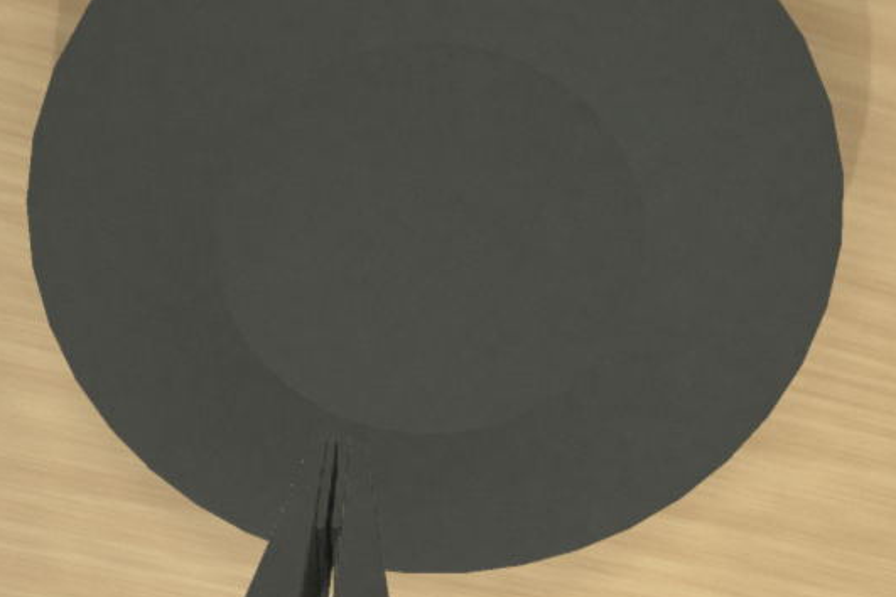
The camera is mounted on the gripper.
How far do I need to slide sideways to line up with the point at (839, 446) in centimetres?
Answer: right 15.1 cm
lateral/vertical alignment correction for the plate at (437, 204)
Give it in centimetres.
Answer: right 1.9 cm, up 0.9 cm
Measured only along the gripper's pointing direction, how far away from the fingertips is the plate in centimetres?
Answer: about 9.8 cm
